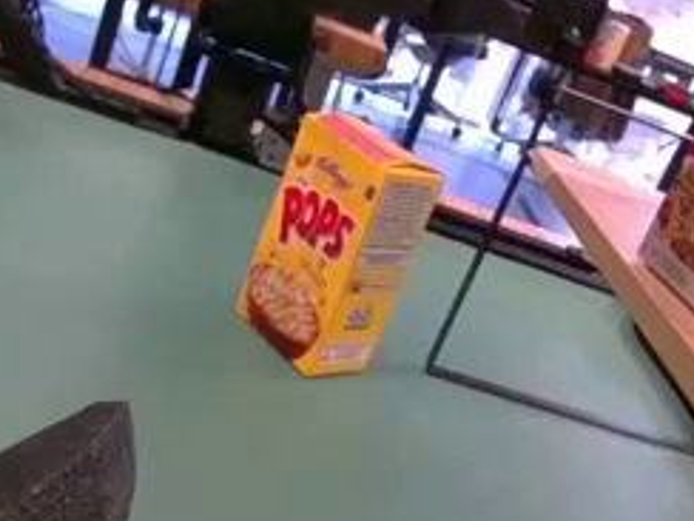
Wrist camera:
Prompt: What's the camera depth reading for the spot at pixel x=174, y=183? A rough figure will do. Answer in a sentence.
Response: The z-distance from the camera to the spot at pixel x=174, y=183 is 0.71 m.

Prompt: Now find how far the spot at pixel x=251, y=334 is from the spot at pixel x=35, y=229. A rough figure will do. Answer in a sentence.
Response: A straight line from the spot at pixel x=35, y=229 to the spot at pixel x=251, y=334 would be 0.14 m long.

Prompt: Camera distance of the spot at pixel x=251, y=334? A rough figure will do. Answer in a sentence.
Response: From the lens, the spot at pixel x=251, y=334 is about 0.52 m away.

Prompt: How far does the spot at pixel x=89, y=454 lie from the point of view of this shot? A rough figure will do. Tell me briefly.
Response: The depth of the spot at pixel x=89, y=454 is 0.09 m.

Prompt: Tell me the distance from the camera to the spot at pixel x=38, y=274. A rough figure will do. Answer in a sentence.
Response: In camera coordinates, the spot at pixel x=38, y=274 has a depth of 0.50 m.

Prompt: What's the z-distance of the spot at pixel x=314, y=308 from the camera? A rough figure will do. Answer in a sentence.
Response: The spot at pixel x=314, y=308 lies at roughly 0.48 m from the camera.

Prompt: From where the camera sits, does the spot at pixel x=132, y=382 lie nearer than the spot at pixel x=35, y=229? Return a boolean.
Response: true

